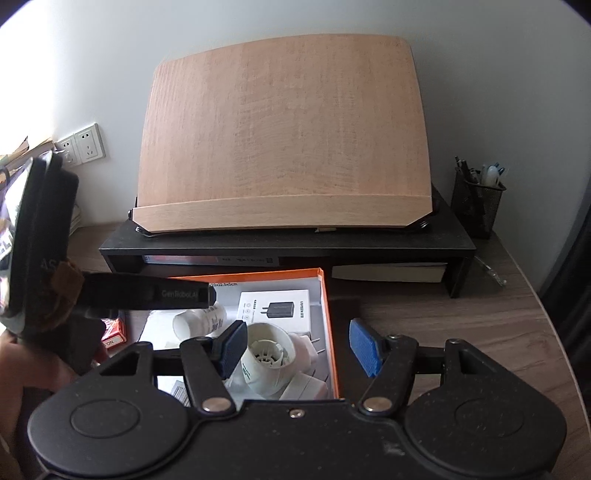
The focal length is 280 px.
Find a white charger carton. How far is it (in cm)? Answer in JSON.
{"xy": [275, 307], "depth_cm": 28.2}
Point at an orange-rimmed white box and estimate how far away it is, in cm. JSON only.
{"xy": [327, 318], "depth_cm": 24.0}
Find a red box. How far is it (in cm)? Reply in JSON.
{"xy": [115, 334], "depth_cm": 27.5}
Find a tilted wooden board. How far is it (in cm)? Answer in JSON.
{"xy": [284, 140], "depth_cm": 30.6}
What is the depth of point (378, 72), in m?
0.282
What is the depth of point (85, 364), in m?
0.115
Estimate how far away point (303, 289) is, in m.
0.301
